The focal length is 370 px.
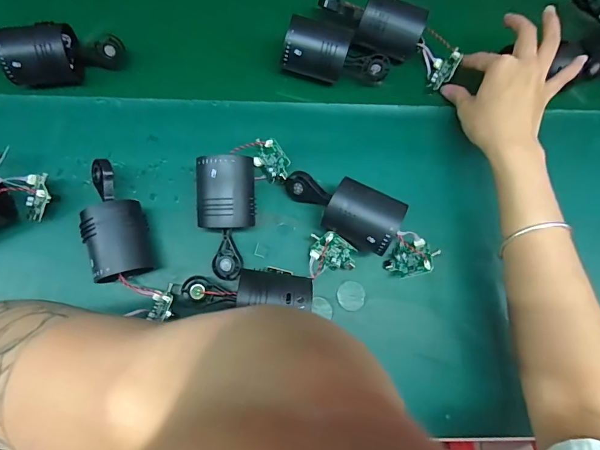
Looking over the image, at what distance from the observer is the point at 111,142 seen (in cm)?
38.0

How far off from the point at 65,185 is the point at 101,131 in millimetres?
68

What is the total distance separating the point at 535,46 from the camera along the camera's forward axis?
383 mm

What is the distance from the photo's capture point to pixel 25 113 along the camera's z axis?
361 millimetres

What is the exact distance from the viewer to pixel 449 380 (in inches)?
14.84

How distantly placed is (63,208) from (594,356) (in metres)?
0.486

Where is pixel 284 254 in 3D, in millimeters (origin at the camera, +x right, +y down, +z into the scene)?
(-17, 30, 380)

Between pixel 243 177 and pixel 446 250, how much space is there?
231 mm

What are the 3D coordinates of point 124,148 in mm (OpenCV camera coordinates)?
(-189, -81, 382)

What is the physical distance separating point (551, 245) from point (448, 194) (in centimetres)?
10.9

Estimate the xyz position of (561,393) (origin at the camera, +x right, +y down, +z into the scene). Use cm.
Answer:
(20.1, 13.1, 30.8)

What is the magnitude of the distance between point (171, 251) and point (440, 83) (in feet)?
1.149

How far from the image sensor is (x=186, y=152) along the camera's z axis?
392 millimetres

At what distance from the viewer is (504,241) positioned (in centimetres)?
35.9

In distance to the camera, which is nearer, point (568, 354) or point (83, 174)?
point (568, 354)

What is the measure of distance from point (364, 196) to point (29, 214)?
0.329 metres

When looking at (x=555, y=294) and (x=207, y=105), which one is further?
(x=207, y=105)

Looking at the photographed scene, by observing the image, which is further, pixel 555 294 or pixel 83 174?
pixel 83 174

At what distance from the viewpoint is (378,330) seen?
1.256 ft

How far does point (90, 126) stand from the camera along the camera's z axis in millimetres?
376

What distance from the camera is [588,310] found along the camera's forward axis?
1.034 ft
